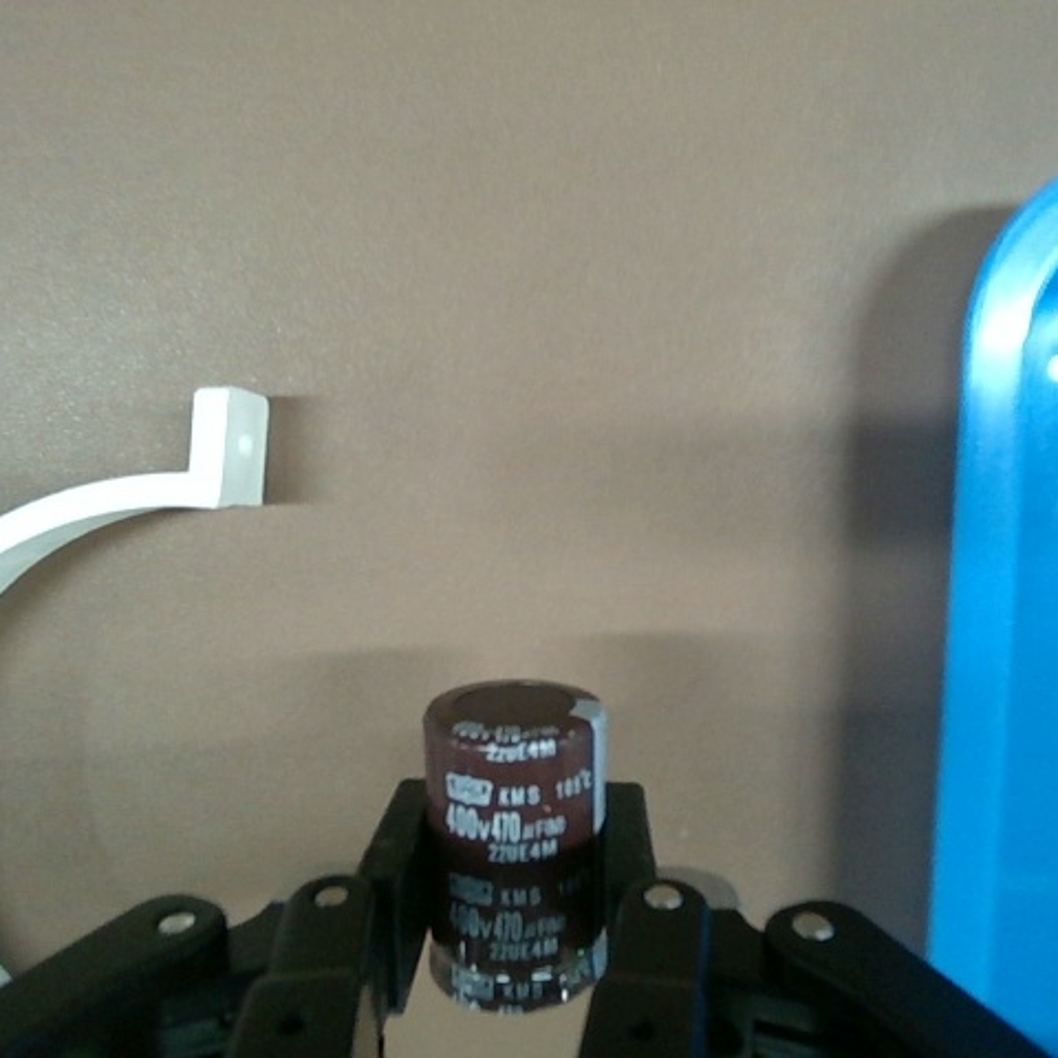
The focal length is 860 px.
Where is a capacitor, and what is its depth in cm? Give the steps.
Position in the image: (516, 748)
Opposite edges: (514, 682), (514, 1010)
Size in the image = 1010 − 682 = 328 px
Physical size ≈ 5.1 cm
Distance = focal length × physical size / size in the image = 860 × 5.1 / 328 = 13.4 cm
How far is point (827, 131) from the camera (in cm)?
19.4
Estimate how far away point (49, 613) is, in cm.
20.2
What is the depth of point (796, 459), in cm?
20.3
